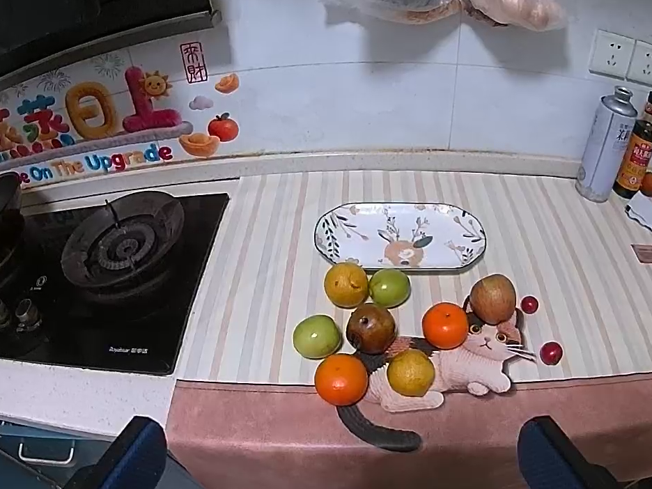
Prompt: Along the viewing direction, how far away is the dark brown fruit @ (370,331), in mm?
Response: approx. 535 mm

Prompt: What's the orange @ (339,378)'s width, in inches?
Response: approx. 2.5 in

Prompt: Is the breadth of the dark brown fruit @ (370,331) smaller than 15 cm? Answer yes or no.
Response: yes

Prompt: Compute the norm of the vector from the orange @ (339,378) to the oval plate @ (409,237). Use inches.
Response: approx. 12.0 in

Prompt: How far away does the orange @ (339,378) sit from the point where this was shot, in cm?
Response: approx. 50.0 cm

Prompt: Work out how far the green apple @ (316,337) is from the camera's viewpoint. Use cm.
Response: approx. 54.3 cm

